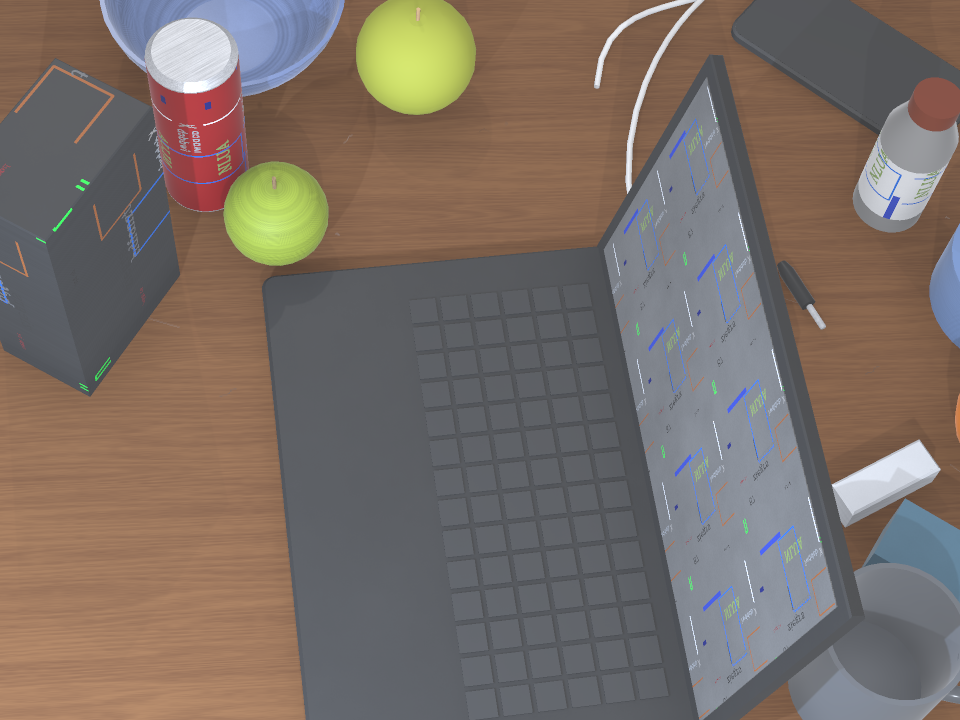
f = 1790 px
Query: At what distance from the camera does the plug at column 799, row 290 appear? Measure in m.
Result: 1.117 m
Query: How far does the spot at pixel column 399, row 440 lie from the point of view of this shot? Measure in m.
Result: 1.049 m
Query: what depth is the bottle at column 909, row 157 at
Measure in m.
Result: 1.081 m
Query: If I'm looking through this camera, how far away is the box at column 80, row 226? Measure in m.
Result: 0.935 m
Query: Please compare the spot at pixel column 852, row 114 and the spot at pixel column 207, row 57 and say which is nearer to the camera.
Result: The spot at pixel column 207, row 57
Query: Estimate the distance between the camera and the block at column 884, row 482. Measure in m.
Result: 1.046 m
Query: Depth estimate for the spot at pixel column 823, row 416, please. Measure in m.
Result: 1.088 m
